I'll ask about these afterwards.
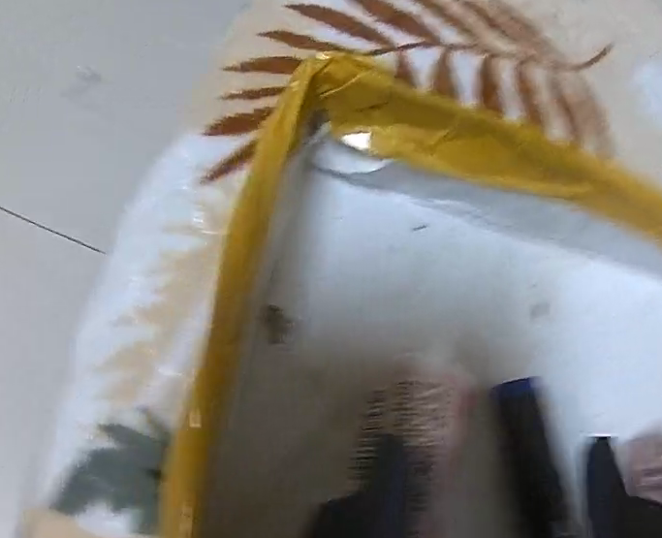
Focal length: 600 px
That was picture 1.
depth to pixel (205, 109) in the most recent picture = 200 mm
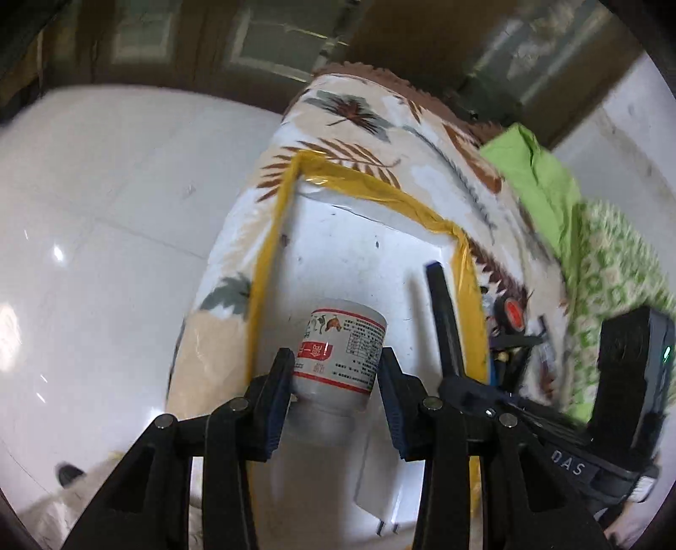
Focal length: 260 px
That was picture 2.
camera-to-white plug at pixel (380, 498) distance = 146 mm
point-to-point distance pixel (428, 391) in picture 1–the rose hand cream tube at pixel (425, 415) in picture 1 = 7 mm
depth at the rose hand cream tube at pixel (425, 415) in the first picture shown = 158 mm
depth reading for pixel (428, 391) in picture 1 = 162 mm
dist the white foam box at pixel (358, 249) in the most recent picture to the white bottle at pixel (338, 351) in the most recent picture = 135 mm
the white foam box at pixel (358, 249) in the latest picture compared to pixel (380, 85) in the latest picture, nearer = the white foam box at pixel (358, 249) in the latest picture
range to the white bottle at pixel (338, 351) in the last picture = 100 mm
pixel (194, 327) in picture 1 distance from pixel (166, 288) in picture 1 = 15 mm
